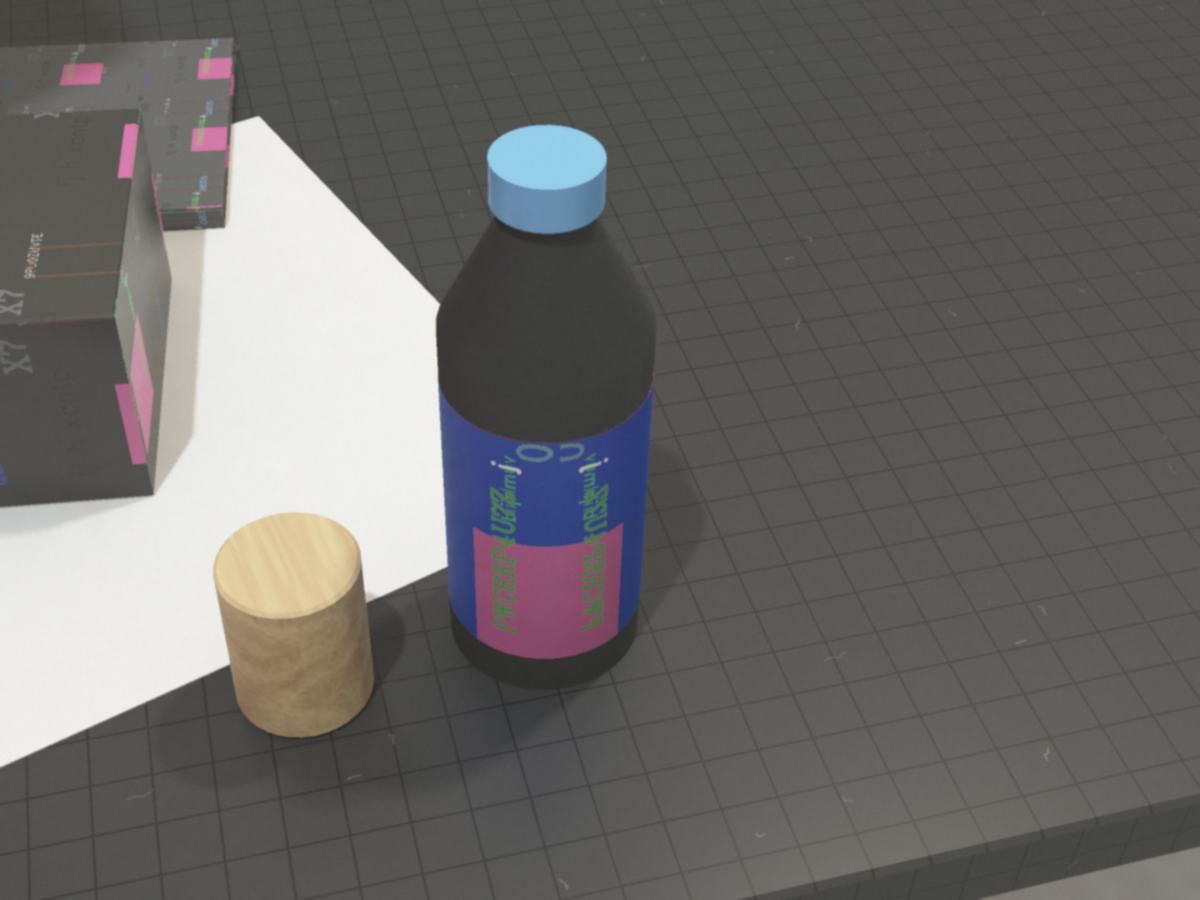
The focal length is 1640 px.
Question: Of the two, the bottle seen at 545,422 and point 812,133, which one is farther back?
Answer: point 812,133

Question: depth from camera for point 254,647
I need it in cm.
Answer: 46.5 cm

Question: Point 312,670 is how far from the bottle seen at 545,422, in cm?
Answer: 10.5 cm

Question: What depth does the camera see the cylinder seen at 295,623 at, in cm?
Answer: 45.7 cm

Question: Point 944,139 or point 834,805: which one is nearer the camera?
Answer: point 834,805

